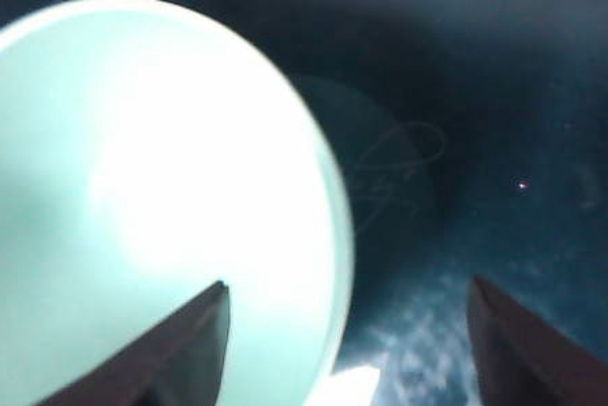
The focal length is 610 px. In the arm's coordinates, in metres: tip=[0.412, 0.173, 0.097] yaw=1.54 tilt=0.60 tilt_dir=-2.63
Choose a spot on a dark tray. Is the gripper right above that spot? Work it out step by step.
Dark tray: pixel (540, 108)
Going straight down, the gripper lands at: (411, 280)
Gap right in the picture ~ 0.037 m
Gap up in the picture ~ 0.047 m
Picture right, in the arm's axes = (cos(yaw), sin(yaw)) = (cos(1.54), sin(1.54)) = (0.031, 1.000)
Picture up, in the arm's axes = (-sin(yaw), cos(yaw)) = (-1.000, 0.031)
Move = gap right * picture right + gap up * picture up = 0.037 * (0.031, 1.000) + 0.047 * (-1.000, 0.031) = (-0.046, 0.038) m
Goal = tip + move = (0.412, 0.173) + (-0.046, 0.038) = (0.366, 0.211) m
Distance to move = sqrt((-0.046)**2 + 0.038**2) = 0.060 m
Lined up (within 0.02 m)? 0.060 >= 0.02, so no
